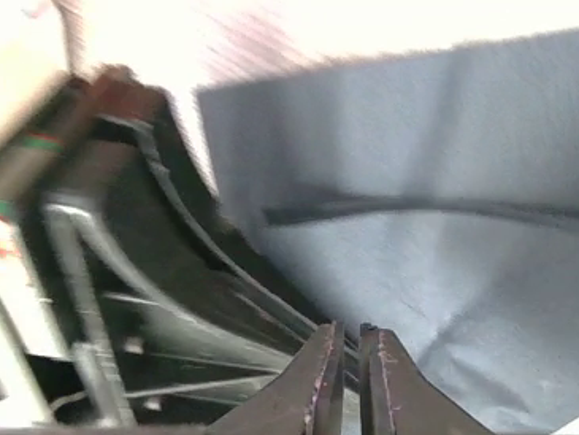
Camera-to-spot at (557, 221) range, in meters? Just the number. 0.141
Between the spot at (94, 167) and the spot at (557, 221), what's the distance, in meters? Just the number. 0.109
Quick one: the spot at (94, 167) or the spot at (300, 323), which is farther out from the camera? spot at (300, 323)
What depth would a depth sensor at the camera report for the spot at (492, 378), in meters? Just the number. 0.172
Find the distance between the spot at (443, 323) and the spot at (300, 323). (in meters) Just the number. 0.044
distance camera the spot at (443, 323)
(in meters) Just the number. 0.181
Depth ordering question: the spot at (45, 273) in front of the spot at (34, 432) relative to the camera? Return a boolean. false
